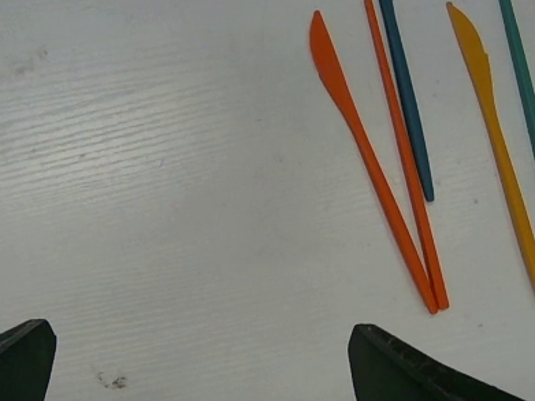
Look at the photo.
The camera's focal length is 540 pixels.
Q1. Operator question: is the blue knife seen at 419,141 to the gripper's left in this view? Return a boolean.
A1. false

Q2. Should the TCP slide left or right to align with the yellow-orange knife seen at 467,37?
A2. right

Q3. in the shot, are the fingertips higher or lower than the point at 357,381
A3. higher

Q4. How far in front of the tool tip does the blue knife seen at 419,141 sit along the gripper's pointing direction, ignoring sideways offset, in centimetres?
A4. 17.2 centimetres

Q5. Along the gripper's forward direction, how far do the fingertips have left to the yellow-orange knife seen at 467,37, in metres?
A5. 0.223 metres

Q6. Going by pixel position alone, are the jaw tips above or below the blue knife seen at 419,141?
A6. below

